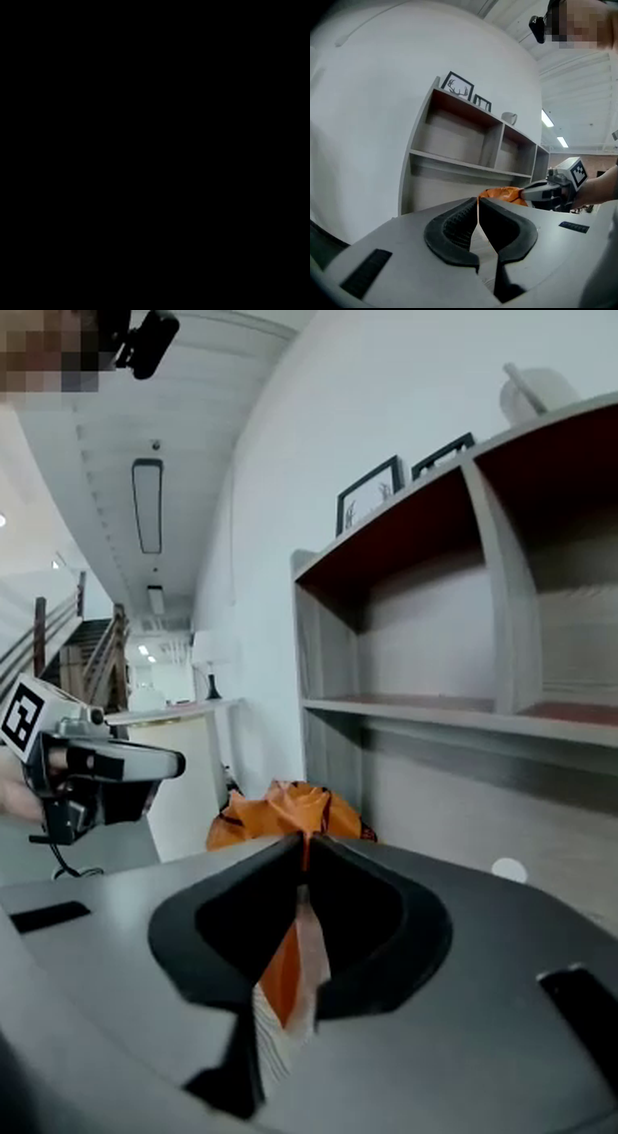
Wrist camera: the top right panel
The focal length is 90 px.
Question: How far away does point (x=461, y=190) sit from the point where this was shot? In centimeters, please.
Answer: About 43.7 cm.

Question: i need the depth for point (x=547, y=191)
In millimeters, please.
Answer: Somewhere near 149 mm.

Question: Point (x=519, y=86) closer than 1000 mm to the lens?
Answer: yes

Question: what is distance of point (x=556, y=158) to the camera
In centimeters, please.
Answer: The camera is 319.8 cm from point (x=556, y=158).

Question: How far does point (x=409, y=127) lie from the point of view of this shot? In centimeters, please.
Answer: Close to 33.9 cm.

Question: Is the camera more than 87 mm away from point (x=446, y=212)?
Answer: no

